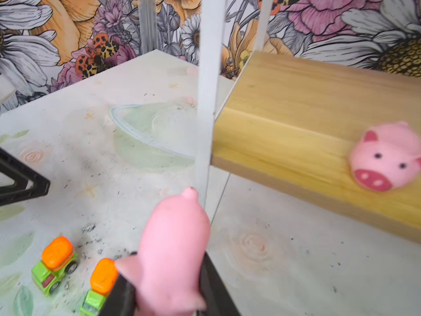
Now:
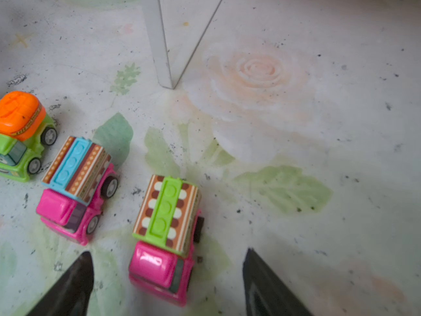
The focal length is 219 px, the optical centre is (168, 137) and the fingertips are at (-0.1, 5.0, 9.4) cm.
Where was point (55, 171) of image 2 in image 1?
out of view
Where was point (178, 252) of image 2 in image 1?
out of view
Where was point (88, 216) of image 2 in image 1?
out of view
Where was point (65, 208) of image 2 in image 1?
out of view
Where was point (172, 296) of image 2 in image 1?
out of view
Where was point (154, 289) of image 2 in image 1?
out of view
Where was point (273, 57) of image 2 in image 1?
[263, 235]
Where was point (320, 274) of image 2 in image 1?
out of view
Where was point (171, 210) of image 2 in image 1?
out of view
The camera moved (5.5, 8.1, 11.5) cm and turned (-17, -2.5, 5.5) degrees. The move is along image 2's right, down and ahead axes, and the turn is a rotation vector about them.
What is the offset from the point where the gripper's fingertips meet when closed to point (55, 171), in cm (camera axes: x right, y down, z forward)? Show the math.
In image 1: out of view, so can't triangulate
Depth by eye ≈ 11.6 cm
Right of the camera = (x - centre x) × depth / focal length = (55 - 168) × 11.6 / 219 = -6.0 cm
Down from the camera = (y - centre y) × depth / focal length = (171 - 137) × 11.6 / 219 = 1.8 cm
From the fingertips = (right, down, depth) - fingertips = (-6.0, 1.8, 11.6) - (-0.1, 5.0, 9.4) = (-5.9, -3.2, 2.2) cm
Between the fingers? no
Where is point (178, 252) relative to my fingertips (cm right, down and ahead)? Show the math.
In image 1: out of view, so can't triangulate
Depth by eye ≈ 9.1 cm
Right of the camera ≈ 0.4 cm
Down from the camera ≈ 4.4 cm
From the fingertips = (right, down, depth) - fingertips = (0.4, 4.4, 9.1) - (-0.1, 5.0, 9.4) = (0.5, -0.6, -0.3) cm
Between the fingers? yes
